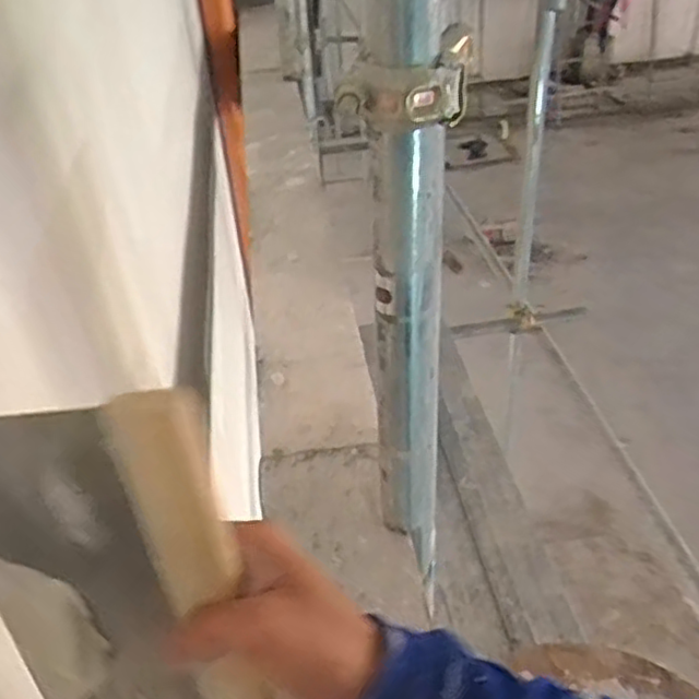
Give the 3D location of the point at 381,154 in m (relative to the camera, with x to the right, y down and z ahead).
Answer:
(0.022, -0.134, 0.499)

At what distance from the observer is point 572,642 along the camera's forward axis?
1.474 m

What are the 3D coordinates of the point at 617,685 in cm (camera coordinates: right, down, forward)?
(51.5, 64.8, 141.9)

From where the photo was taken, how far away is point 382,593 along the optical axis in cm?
67.8

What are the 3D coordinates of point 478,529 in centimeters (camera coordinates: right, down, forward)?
(30.3, 42.3, 171.2)

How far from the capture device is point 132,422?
10.22 inches

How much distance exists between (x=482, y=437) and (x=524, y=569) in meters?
0.409

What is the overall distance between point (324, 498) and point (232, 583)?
479 millimetres

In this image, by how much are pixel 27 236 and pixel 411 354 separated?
0.309 metres

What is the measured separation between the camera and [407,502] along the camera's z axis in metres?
0.720

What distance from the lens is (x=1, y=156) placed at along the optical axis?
1.471 ft

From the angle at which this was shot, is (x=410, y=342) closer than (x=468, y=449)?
Yes

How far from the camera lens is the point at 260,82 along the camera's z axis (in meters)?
1.814

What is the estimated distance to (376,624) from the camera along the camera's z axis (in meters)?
0.315

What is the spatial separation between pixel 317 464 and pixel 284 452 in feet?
0.156

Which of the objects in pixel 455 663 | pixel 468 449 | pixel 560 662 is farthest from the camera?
pixel 468 449

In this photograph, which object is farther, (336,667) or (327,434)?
(327,434)

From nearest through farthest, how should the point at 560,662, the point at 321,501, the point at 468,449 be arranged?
1. the point at 321,501
2. the point at 560,662
3. the point at 468,449

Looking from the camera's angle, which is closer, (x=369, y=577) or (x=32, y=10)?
(x=32, y=10)

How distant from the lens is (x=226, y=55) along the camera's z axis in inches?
90.24

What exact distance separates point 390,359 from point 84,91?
396 mm

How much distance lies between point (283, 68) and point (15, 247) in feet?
4.968

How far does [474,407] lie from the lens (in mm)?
1994
